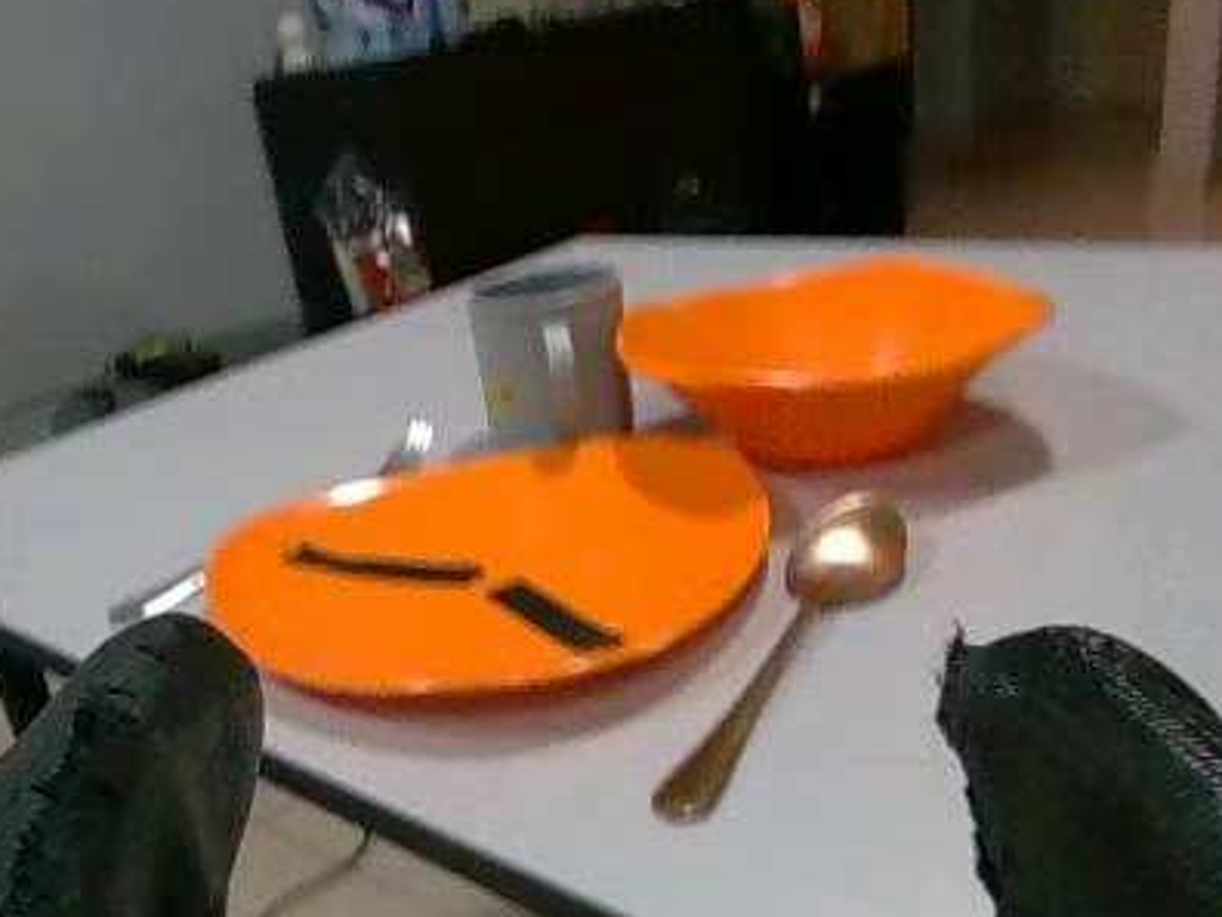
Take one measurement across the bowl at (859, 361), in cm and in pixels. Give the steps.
Actual size ≈ 14.3 cm
Edge pixels: (683, 397), (1037, 326)
Size in pixels = √((1037 - 683)² + (397 - 326)²) = 361 px
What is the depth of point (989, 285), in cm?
57.6
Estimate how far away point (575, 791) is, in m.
0.36
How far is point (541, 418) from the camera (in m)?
0.59
